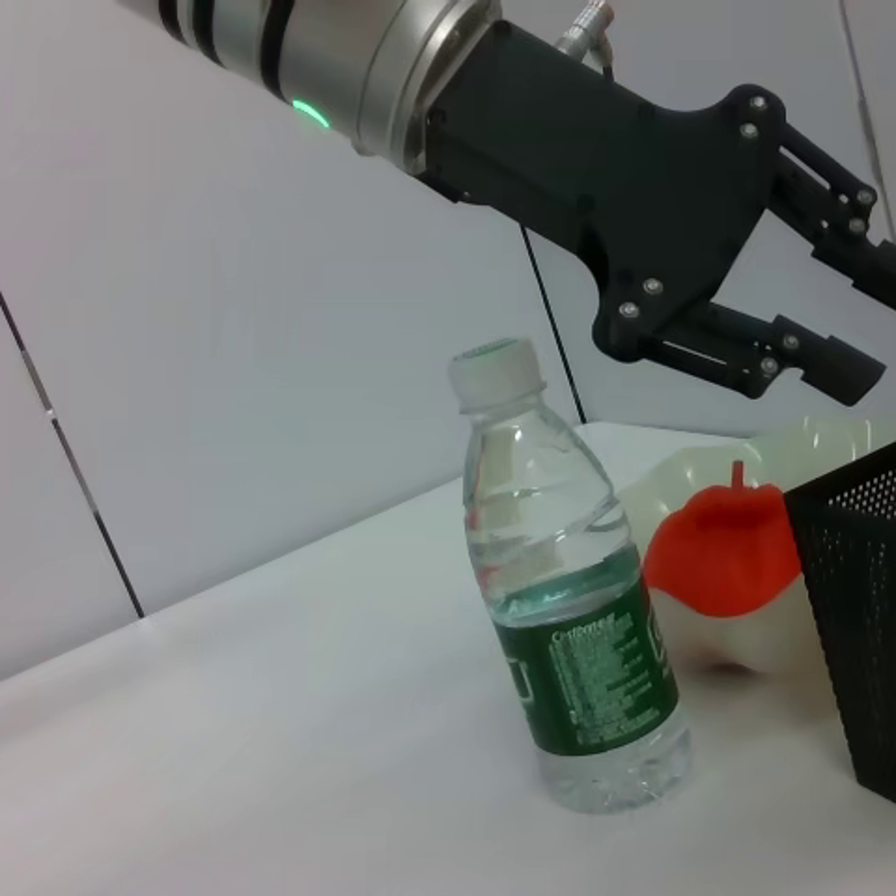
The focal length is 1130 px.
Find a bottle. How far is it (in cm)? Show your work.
Position in the image: (553, 551)
Edge pixels: (485, 346), (636, 805)
Size in pixels = √((636 − 485)² + (805 − 346)²) = 483 px
True size ≈ 17.8 cm
Distance from the camera = focal length × true size ÷ size in pixels = 1130 × 17.8 ÷ 483 = 41.6 cm
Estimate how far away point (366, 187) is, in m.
0.907
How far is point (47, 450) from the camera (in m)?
0.827
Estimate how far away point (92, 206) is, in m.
0.820
